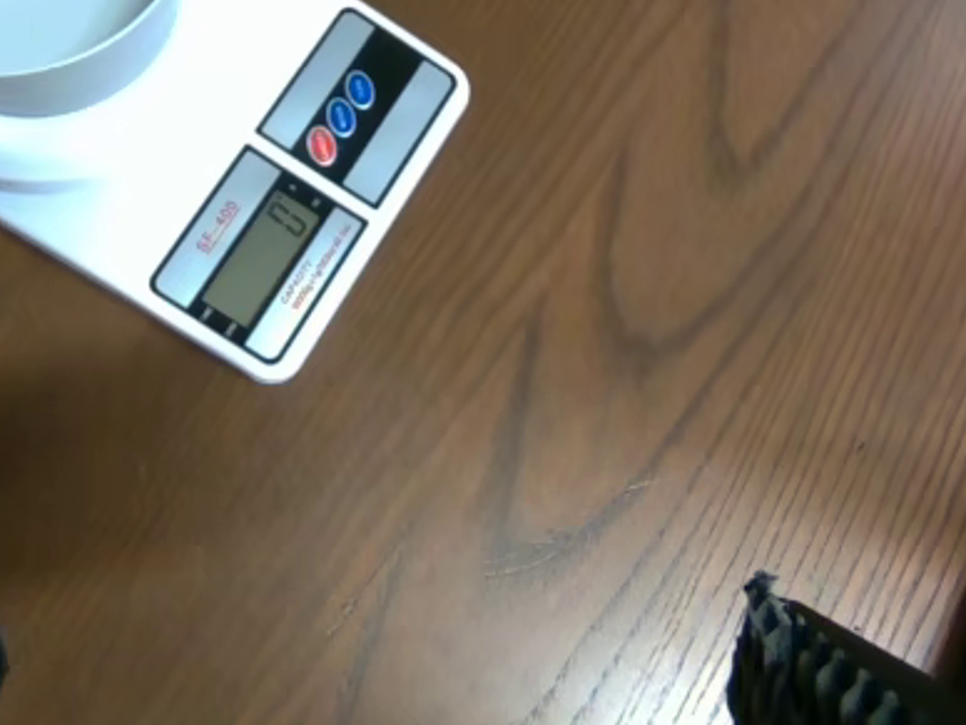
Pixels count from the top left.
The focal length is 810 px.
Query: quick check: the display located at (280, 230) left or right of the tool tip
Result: Should be left.
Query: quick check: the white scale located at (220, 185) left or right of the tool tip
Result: Should be left.
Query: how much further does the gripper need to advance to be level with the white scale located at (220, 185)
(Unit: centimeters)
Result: Around 23.0 centimeters forward.
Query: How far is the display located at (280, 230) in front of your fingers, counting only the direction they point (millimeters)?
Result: 224 millimeters.
